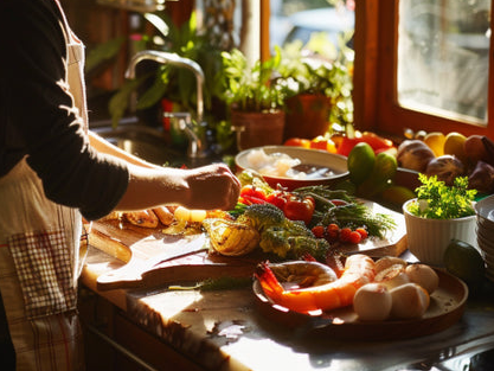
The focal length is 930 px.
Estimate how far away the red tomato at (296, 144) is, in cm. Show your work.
Edges: (284, 142), (311, 146)
Real span ≈ 7.5 cm
Span in pixels = sqrt((311 - 284)^2 + (146 - 142)^2) = 27 px
Depth = focal length * real span / span in pixels = 930 * 7.5 / 27 = 258.3 cm
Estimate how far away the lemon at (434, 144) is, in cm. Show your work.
Edges: (435, 132), (435, 156)
Real span ≈ 6.3 cm
Span in pixels = 156 - 132 = 24 px
Depth = focal length * real span / span in pixels = 930 * 6.3 / 24 = 244.1 cm
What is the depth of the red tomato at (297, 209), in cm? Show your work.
Edges: (283, 210), (314, 210)
Real span ≈ 6.7 cm
Span in pixels = 314 - 283 = 31 px
Depth = focal length * real span / span in pixels = 930 * 6.7 / 31 = 201.0 cm
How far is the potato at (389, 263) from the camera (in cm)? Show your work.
Edges: (375, 271), (405, 261)
Real span ≈ 5.9 cm
Span in pixels = sqrt((405 - 375)^2 + (271 - 261)^2) = 32 px
Depth = focal length * real span / span in pixels = 930 * 5.9 / 32 = 171.5 cm
